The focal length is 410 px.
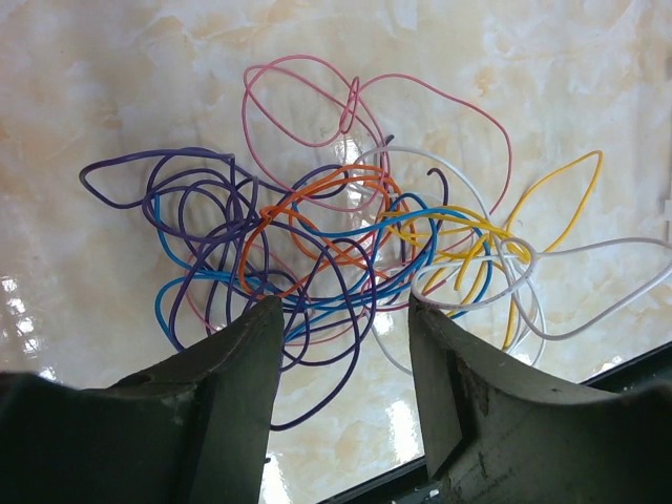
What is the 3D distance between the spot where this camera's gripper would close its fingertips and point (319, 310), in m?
0.061

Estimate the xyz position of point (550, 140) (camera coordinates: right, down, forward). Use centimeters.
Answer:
(12.4, -6.7, 24.1)

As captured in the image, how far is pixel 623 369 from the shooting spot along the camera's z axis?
29.9 centimetres

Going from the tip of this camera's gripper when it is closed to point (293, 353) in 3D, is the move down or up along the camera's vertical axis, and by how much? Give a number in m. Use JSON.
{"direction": "down", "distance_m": 0.032}

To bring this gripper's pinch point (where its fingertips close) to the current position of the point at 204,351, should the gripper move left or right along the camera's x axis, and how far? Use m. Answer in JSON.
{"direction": "left", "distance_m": 0.032}

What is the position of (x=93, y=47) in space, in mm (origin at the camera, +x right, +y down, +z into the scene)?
(-98, -81, 160)

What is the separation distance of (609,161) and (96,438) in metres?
0.303

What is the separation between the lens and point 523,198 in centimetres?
24.1

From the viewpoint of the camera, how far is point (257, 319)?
11.6 centimetres

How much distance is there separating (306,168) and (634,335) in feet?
0.887

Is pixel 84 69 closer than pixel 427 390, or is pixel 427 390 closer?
pixel 427 390

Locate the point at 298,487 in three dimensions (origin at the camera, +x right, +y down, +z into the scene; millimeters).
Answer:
(-23, 129, 223)

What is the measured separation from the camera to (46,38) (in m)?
0.155

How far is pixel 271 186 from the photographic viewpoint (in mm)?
192

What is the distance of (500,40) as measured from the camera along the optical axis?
22.0 cm

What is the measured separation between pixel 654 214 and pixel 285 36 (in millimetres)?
271

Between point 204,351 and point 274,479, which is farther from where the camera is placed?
point 274,479

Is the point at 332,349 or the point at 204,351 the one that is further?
the point at 332,349

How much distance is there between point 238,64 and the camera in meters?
0.179

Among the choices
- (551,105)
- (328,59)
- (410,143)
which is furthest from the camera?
(551,105)

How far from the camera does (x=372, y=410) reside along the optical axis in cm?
23.1

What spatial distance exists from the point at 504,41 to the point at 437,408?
205mm

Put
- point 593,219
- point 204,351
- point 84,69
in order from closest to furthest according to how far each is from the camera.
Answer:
point 204,351 → point 84,69 → point 593,219

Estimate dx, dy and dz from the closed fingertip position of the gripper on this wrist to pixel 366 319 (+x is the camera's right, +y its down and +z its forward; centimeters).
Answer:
(1.3, 1.7, 7.1)

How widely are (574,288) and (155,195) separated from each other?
256mm

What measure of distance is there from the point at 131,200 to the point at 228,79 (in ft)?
0.219

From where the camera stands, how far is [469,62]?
8.49 inches
